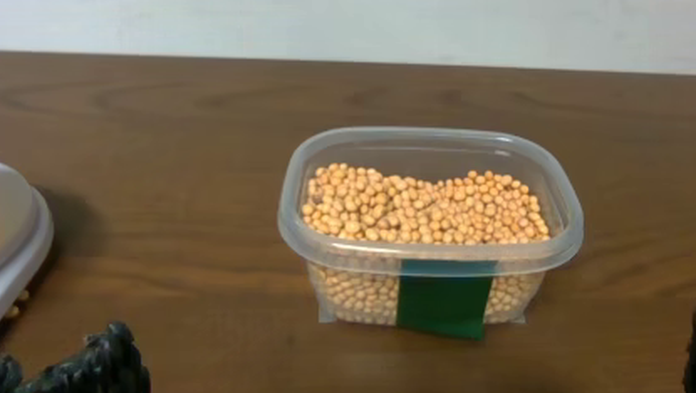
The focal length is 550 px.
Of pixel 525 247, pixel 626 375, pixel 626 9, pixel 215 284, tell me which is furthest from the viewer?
pixel 626 9

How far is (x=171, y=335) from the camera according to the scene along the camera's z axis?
309 millimetres

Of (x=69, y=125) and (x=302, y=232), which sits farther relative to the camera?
(x=69, y=125)

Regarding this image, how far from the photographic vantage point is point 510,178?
1.090 feet

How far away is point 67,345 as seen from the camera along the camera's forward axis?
305 millimetres

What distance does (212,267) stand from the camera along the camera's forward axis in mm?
350

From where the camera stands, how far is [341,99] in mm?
534

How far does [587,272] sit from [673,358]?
7.2 centimetres

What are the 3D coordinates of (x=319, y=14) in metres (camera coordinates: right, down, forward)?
(-0.029, -0.195, 0.582)

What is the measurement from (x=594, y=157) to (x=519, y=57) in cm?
19.6

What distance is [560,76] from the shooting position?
58.5 cm

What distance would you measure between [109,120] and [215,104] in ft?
0.298

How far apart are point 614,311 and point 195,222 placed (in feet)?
0.912

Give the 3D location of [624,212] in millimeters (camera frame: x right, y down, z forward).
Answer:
(209, 12, 393)

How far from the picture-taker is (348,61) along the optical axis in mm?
610

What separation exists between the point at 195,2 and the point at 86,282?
347 mm

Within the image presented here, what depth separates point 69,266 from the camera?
35.3cm

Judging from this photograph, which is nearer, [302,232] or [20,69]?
[302,232]

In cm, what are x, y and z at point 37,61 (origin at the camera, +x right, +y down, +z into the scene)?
(-32.5, -14.3, 60.1)

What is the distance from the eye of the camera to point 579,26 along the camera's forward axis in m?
0.579

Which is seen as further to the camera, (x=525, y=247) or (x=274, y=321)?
(x=274, y=321)

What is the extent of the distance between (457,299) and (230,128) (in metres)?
0.290

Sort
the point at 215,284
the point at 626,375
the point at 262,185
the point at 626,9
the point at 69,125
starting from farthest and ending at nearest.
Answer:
the point at 626,9 > the point at 69,125 > the point at 262,185 > the point at 215,284 > the point at 626,375
